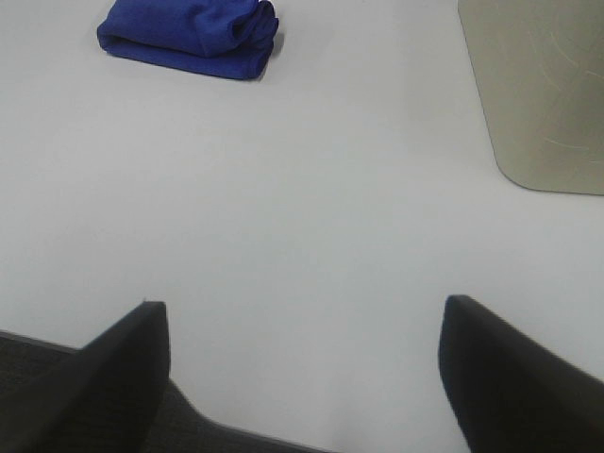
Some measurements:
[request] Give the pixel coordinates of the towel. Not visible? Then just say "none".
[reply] [190, 35]
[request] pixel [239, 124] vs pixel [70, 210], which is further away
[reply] Pixel [239, 124] sits farther back.
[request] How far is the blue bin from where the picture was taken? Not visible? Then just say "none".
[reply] none
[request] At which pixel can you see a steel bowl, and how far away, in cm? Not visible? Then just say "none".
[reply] none
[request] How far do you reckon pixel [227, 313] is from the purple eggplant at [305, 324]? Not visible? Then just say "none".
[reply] none
